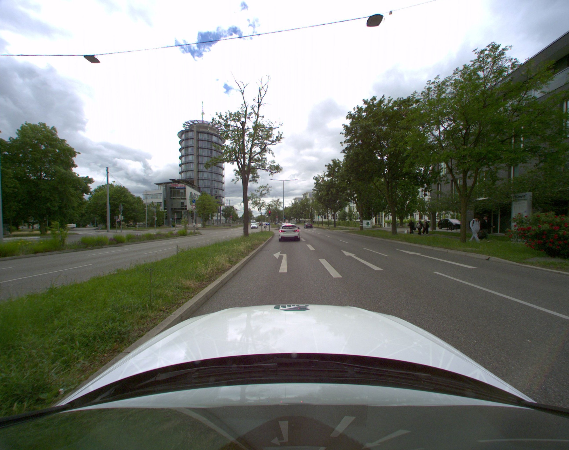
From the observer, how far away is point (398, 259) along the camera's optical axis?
27.0 ft

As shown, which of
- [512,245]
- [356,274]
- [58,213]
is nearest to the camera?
[356,274]

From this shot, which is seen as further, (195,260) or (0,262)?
(0,262)

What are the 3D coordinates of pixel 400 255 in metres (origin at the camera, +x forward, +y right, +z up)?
(9.39, 4.96, -1.37)

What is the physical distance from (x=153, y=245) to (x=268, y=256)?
11.9 m

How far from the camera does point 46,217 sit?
28719 mm

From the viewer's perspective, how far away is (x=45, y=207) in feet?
86.9

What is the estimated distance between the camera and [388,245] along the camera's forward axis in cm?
1286

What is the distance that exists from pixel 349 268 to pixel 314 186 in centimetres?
3658

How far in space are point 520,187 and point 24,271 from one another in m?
26.2

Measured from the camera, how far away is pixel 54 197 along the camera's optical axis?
26957mm

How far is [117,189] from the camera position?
57986 millimetres

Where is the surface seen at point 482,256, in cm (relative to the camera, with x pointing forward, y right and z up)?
(810, 739, -122)

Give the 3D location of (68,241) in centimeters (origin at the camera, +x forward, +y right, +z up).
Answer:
(1526, -1580, -126)

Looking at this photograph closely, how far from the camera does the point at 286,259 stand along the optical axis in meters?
8.90

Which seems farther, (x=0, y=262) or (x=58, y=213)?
(x=58, y=213)

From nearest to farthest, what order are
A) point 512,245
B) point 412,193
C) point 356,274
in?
1. point 356,274
2. point 512,245
3. point 412,193

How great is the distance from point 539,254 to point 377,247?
6.02m

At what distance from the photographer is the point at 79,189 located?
1221 inches

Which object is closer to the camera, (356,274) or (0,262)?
(356,274)

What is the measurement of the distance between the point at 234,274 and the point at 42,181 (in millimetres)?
35926

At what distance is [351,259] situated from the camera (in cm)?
863

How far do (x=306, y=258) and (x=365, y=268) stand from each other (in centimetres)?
268
